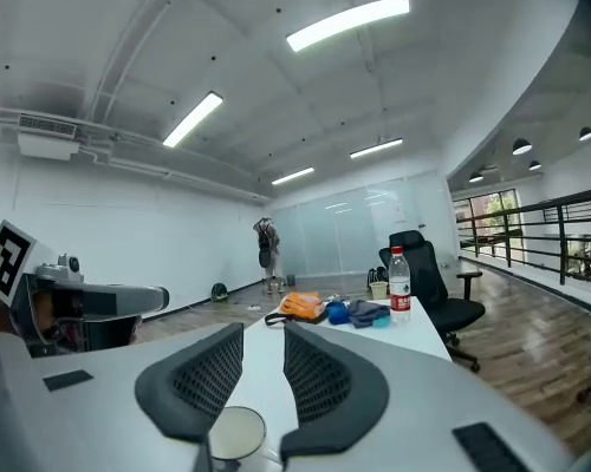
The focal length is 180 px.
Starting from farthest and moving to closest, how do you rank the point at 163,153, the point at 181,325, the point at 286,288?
the point at 286,288 → the point at 163,153 → the point at 181,325

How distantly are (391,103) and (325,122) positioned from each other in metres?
1.611

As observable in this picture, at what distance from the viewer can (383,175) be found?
481.8 cm

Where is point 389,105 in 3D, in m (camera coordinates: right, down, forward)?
(2.271, -2.962, 3.460)

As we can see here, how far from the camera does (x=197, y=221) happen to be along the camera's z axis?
12.903 ft

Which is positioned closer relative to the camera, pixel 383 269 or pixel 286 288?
pixel 383 269

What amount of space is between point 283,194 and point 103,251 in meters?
5.390

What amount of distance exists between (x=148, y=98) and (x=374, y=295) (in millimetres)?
4956

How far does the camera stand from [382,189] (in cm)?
481.9

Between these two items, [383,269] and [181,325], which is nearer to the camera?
[181,325]

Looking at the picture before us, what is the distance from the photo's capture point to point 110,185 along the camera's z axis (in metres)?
2.196

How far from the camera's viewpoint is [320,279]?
5.038 metres

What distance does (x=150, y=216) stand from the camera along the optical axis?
2.898 meters

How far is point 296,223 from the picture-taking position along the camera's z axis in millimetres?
5915

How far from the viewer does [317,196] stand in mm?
5656

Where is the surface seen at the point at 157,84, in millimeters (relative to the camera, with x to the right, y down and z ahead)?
(-2030, -2427, 1750)

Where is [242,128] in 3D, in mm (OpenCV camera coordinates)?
(-1120, -2470, 3557)

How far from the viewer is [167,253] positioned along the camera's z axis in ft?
10.243

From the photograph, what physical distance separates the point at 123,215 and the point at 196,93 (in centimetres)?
262.6

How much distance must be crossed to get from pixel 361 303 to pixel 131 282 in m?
3.701

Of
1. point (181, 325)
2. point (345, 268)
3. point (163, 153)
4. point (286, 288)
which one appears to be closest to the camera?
point (181, 325)

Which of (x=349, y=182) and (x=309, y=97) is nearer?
(x=309, y=97)

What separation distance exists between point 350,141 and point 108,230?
6270 millimetres
